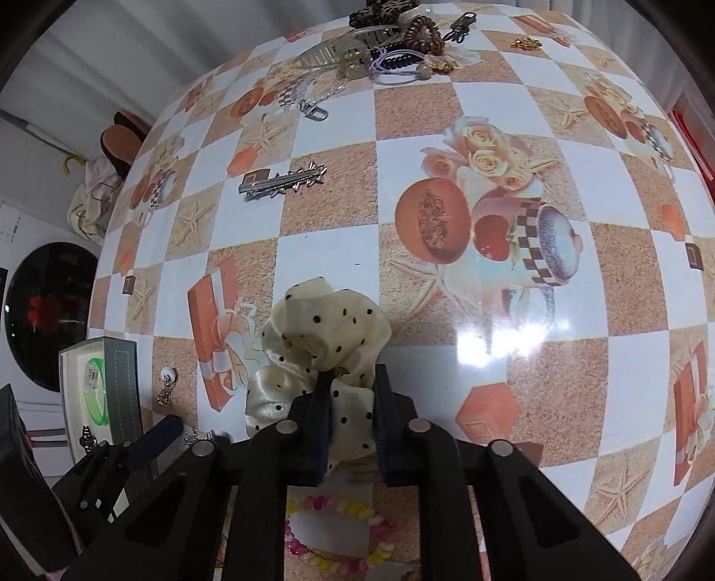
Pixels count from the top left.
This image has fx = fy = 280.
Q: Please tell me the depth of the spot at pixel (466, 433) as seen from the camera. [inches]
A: 4.5
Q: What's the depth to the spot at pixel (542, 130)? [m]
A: 0.125
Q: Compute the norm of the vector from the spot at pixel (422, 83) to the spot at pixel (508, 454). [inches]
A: 9.5
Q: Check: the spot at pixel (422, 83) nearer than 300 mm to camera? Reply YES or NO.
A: YES
